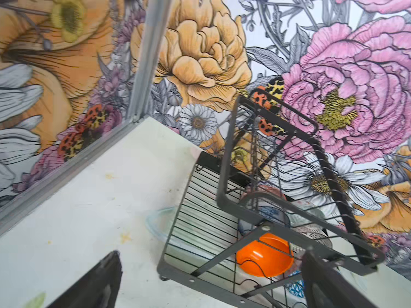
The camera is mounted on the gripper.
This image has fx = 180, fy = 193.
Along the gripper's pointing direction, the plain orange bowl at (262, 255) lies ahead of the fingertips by 8 in.
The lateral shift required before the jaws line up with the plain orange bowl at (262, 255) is 4 in to the right.
